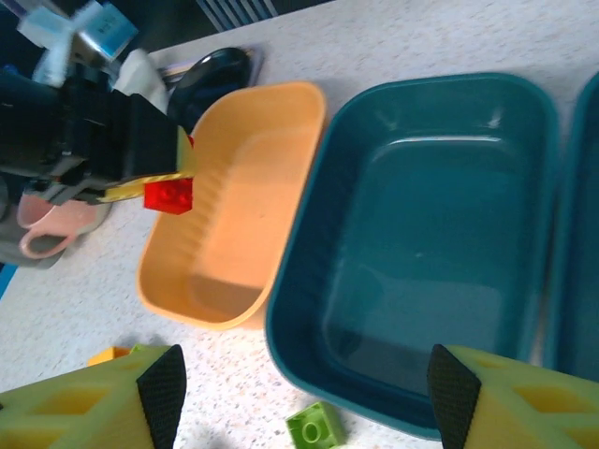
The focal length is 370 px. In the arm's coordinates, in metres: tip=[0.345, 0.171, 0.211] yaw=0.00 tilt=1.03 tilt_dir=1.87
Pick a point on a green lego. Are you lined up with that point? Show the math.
Green lego: at (314, 429)
Spot straight below the gripper: (437, 403)
Gap right in the image ≈ -0.086 m
Gap up in the image ≈ -0.015 m
Image right, in the arm's axes = (cos(yaw), sin(yaw)) = (cos(0.00), sin(0.00)) = (1.000, 0.000)
Image up, in the arm's axes = (-sin(yaw), cos(yaw)) = (0.000, 1.000)
Move = gap right * image right + gap up * image up = -0.086 * (1.000, 0.000) + (-0.015) * (0.000, 1.000) = (-0.086, -0.015) m
Target = tip + move = (0.345, 0.171) + (-0.086, -0.015) = (0.259, 0.156) m
Distance to move = sqrt((-0.086)^2 + (-0.015)^2) = 0.087 m
Lined up (within 0.02 m)? 0.087 >= 0.02, so no
